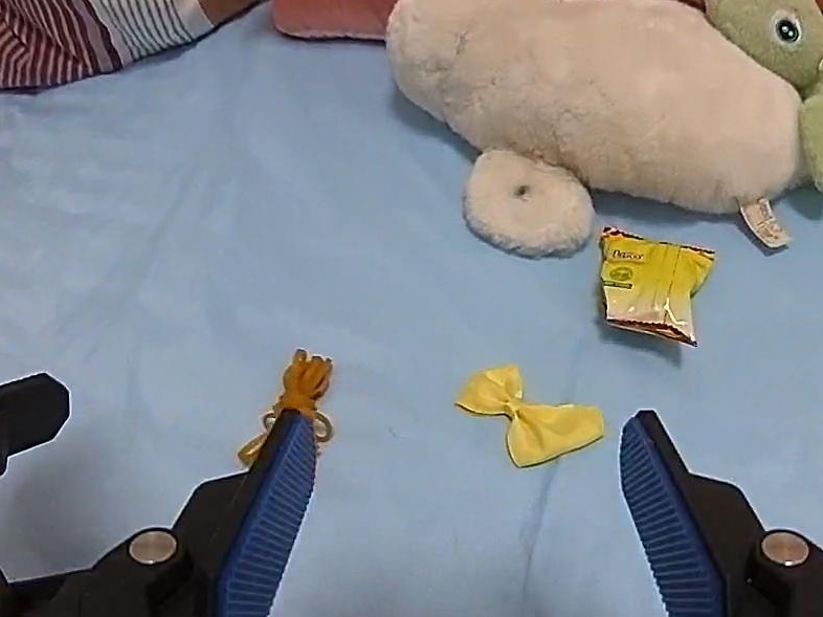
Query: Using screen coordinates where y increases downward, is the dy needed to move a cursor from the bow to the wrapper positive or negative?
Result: Negative.
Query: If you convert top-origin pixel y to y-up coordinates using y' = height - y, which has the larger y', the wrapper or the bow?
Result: The wrapper.
